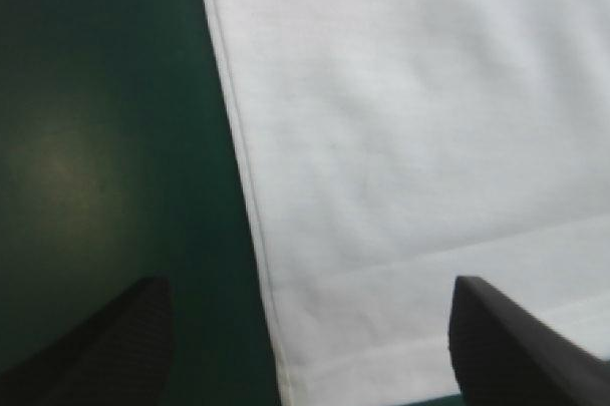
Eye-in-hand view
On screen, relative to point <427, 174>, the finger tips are lower.
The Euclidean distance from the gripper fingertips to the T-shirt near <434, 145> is 8 cm.
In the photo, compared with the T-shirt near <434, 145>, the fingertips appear lower.
